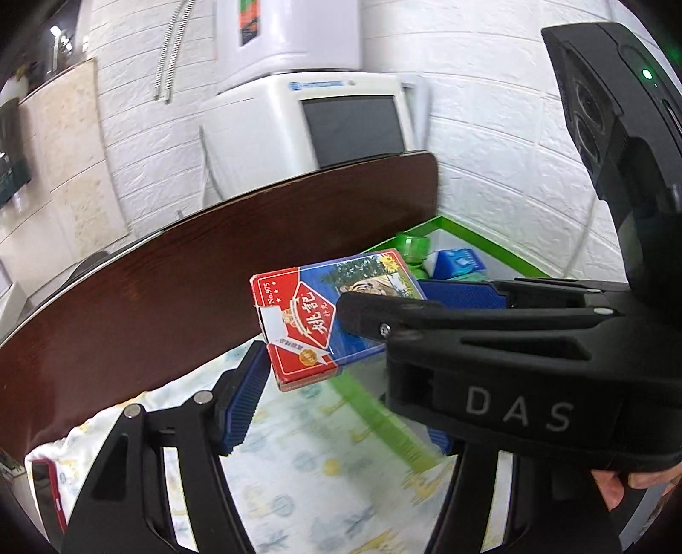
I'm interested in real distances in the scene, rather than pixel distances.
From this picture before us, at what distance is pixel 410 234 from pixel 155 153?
25.27 inches

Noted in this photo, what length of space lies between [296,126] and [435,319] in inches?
10.12

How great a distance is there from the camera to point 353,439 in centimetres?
20.4

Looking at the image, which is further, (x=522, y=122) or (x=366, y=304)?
(x=522, y=122)

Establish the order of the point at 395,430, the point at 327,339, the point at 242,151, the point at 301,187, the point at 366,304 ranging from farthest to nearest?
1. the point at 242,151
2. the point at 301,187
3. the point at 395,430
4. the point at 327,339
5. the point at 366,304

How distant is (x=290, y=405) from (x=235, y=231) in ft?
0.561

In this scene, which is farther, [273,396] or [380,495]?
[273,396]

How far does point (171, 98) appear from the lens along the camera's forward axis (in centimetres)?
43.1

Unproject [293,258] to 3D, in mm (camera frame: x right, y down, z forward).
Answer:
(-49, -20, 258)

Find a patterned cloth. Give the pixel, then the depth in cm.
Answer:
(316,482), 17.2 cm

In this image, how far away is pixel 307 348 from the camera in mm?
110

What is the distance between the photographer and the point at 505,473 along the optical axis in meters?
0.153

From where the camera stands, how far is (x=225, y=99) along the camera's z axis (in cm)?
30.2

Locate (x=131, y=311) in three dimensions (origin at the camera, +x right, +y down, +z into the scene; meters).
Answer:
(-0.179, 0.028, 0.167)

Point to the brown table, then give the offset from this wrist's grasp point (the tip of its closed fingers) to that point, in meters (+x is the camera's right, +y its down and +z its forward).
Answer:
(149, 298), offset (-0.162, -0.018, 0.045)

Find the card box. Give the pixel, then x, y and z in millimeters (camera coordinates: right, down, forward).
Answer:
[316, 324], at (-12, 21, 117)

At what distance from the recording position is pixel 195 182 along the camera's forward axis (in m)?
0.602

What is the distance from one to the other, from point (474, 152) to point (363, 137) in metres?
0.166

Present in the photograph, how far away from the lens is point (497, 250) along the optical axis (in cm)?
31.7

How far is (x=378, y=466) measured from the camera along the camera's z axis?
18.1 centimetres
